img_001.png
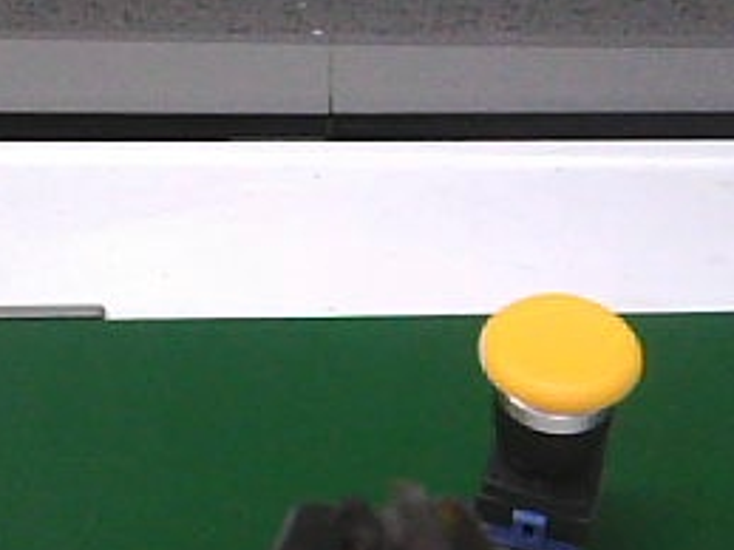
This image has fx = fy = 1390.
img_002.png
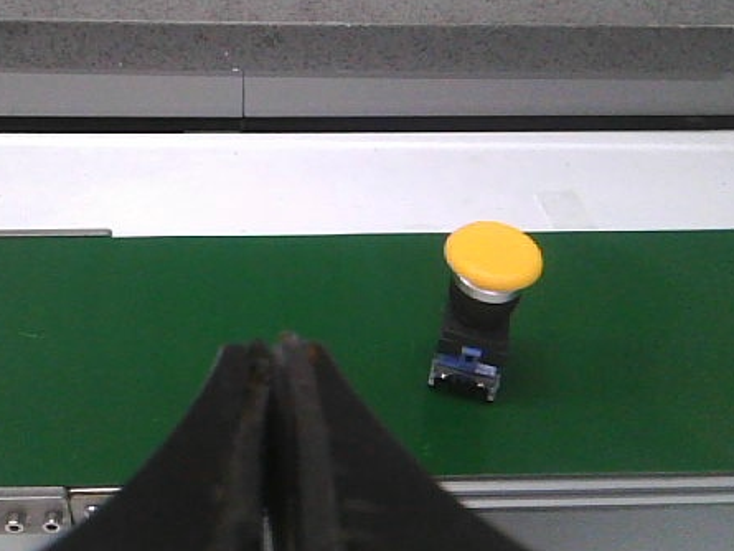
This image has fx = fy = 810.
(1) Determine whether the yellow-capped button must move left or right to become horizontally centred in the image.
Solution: left
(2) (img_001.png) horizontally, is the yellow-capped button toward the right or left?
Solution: right
